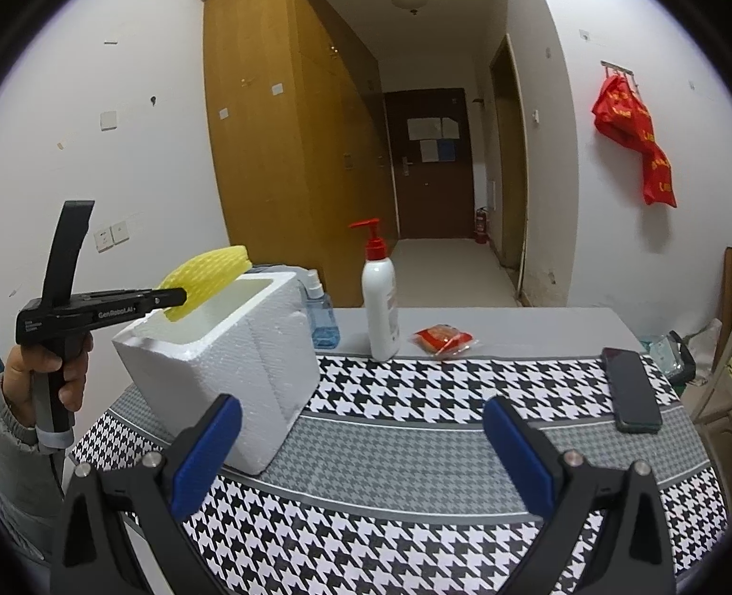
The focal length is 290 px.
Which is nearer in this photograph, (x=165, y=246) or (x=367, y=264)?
(x=367, y=264)

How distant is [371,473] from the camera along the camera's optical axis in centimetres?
25.1

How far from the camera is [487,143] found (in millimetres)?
2843

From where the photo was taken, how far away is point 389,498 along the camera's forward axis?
22.1 cm

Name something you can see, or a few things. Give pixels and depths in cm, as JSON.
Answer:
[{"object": "houndstooth-patterned tablecloth", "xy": [408, 465], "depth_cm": 25.4}]

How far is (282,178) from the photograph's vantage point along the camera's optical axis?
53.90 inches

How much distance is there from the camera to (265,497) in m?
0.228

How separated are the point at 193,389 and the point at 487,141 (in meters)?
3.561

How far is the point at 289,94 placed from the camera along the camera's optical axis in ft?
3.774

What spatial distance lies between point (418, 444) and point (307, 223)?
4.400 feet

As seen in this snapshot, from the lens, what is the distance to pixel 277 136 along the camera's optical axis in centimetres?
126.7

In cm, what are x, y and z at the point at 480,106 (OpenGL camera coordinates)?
(140.6, 236.4, -281.0)

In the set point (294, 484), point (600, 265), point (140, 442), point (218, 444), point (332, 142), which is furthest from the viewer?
point (332, 142)

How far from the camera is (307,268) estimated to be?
157.0cm

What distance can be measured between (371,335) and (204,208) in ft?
4.710

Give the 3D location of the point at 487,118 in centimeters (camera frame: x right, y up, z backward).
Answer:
(133.9, 200.2, -257.0)

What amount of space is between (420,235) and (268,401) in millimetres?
3816

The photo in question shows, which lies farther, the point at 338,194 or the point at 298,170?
the point at 338,194
